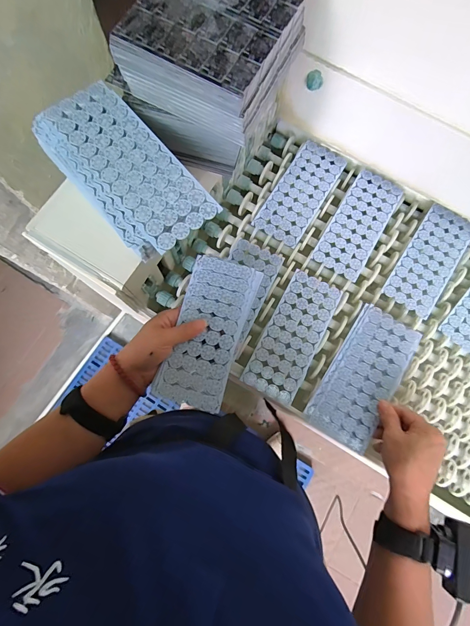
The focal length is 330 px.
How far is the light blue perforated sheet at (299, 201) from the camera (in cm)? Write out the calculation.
Edge pixels: (327, 149), (271, 237)
Real size ~ 17.7 cm
Apparent size = sqrt((327 - 271)**2 + (237 - 149)**2) = 104 px
Distance from the camera = focal length * real size / apparent size = 330 * 17.7 / 104 = 56.2 cm
